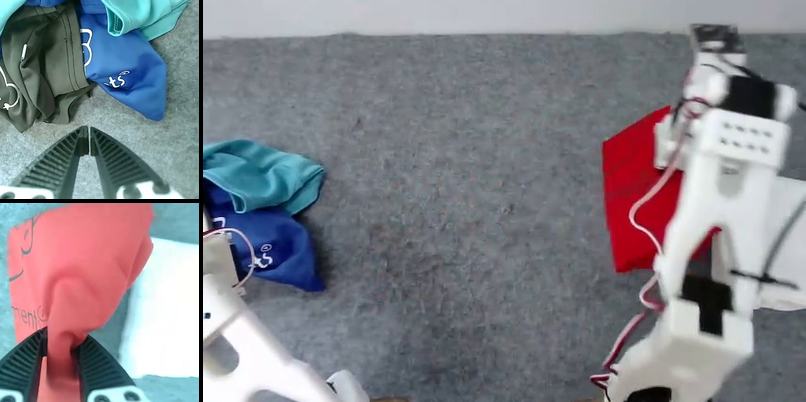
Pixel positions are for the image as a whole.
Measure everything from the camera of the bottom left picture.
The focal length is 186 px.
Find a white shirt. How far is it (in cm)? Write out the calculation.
Position in the image: (169, 306)
Opposite edges: (160, 239), (160, 376)
Apparent size = 376 - 239 = 137 px
True size ≈ 18.0 cm
Distance = focal length * true size / apparent size = 186 * 18.0 / 137 = 24.4 cm
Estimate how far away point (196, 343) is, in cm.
24.4
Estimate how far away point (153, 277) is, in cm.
22.7
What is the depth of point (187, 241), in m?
0.23
